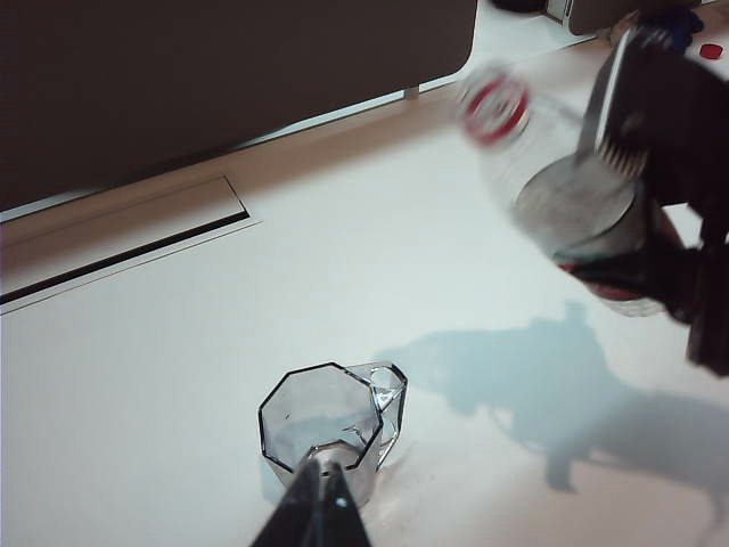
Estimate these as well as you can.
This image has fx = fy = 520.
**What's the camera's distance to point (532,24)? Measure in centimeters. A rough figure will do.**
About 98 cm from the camera.

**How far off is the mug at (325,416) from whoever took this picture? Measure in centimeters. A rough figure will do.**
About 39 cm from the camera.

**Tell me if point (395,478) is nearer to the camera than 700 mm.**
yes

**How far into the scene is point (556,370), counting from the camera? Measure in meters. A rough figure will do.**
The camera is 0.47 m from point (556,370).

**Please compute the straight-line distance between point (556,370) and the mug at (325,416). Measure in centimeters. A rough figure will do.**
Looks like 22 cm.

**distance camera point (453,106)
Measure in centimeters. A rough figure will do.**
Approximately 79 cm.

